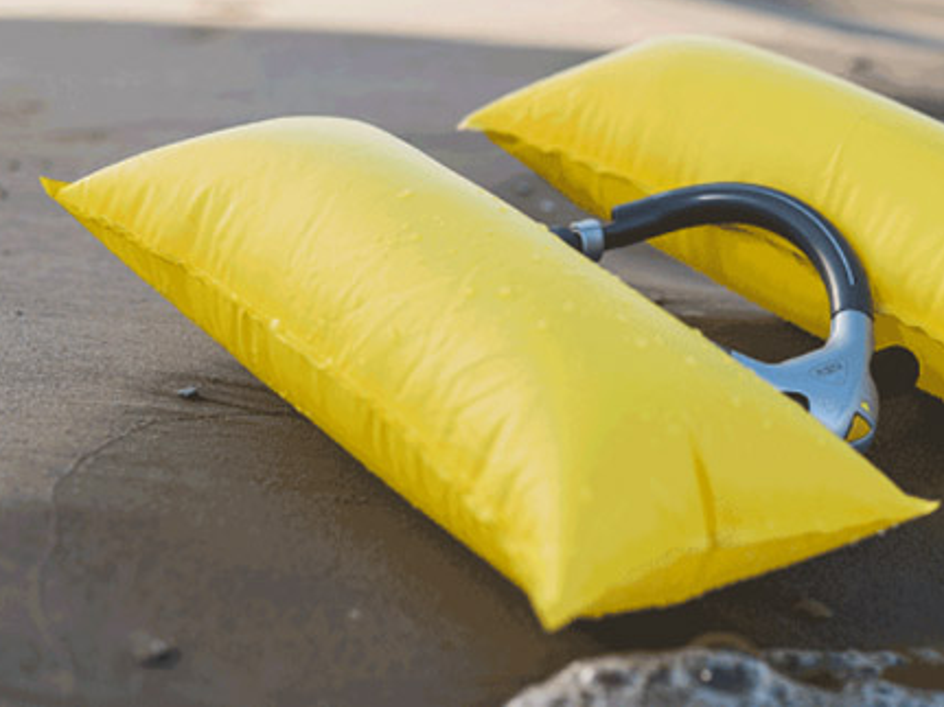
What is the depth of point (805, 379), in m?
1.386
